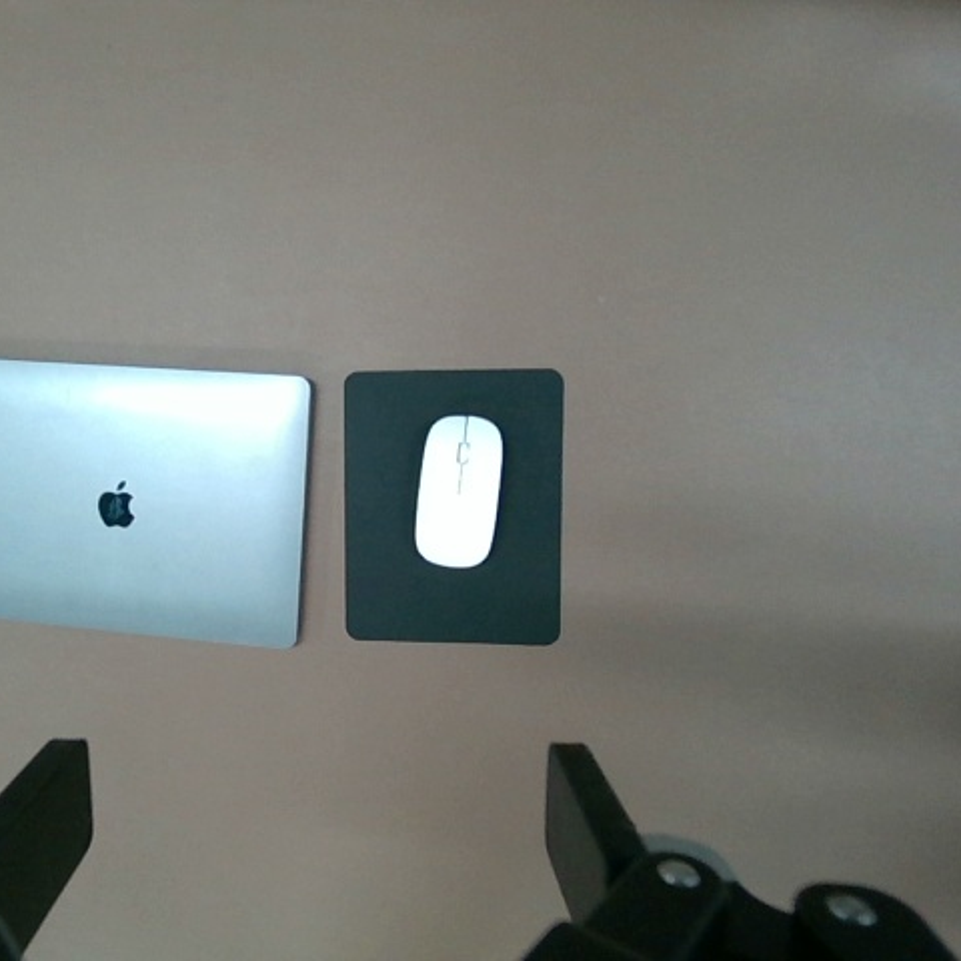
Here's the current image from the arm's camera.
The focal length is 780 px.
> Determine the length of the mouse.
About 115 mm
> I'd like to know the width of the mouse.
About 57 mm
